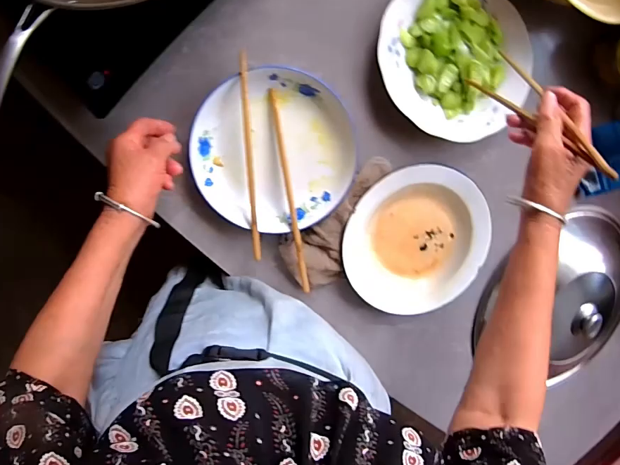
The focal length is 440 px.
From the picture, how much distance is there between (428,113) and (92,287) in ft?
1.320

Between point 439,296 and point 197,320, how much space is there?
307 millimetres

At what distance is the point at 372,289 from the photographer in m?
0.537

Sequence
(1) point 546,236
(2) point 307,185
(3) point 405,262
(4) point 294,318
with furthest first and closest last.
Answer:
(3) point 405,262 → (2) point 307,185 → (4) point 294,318 → (1) point 546,236

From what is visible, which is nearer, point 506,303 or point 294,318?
point 506,303

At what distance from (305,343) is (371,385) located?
9.5 centimetres

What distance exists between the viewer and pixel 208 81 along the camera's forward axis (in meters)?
0.476

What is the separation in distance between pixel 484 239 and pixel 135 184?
42.3cm

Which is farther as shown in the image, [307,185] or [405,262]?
[405,262]

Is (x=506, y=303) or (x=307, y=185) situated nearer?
(x=506, y=303)

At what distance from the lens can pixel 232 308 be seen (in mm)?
458

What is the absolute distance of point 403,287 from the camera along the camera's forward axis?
0.544 metres

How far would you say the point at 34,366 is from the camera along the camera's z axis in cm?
29.8

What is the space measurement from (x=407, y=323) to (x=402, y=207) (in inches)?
6.38

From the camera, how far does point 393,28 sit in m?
0.440

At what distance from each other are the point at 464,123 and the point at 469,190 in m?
0.086

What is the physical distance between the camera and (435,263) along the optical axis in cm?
57.1

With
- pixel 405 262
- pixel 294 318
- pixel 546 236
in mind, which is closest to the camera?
pixel 546 236

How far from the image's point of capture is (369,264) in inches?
20.93

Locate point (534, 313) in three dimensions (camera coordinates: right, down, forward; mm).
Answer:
(198, 76, 345)

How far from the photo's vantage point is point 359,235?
1.700ft

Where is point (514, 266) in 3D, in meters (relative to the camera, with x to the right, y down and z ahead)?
(0.182, 0.034, 0.357)

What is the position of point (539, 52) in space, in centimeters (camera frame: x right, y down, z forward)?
(35.0, -25.8, 54.7)
